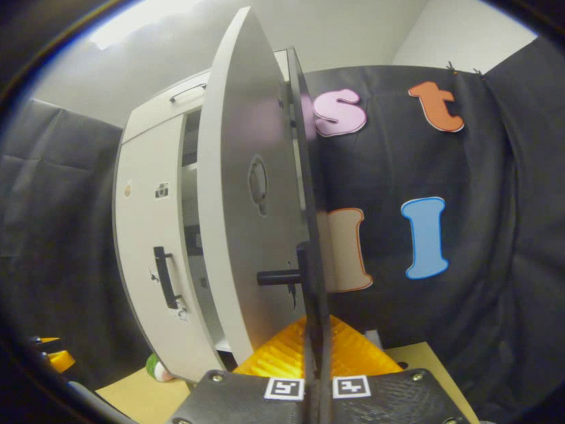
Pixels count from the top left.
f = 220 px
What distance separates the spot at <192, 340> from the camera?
39.4 centimeters
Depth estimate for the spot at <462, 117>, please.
53.7 centimeters
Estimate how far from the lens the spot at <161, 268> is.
36.9 centimeters
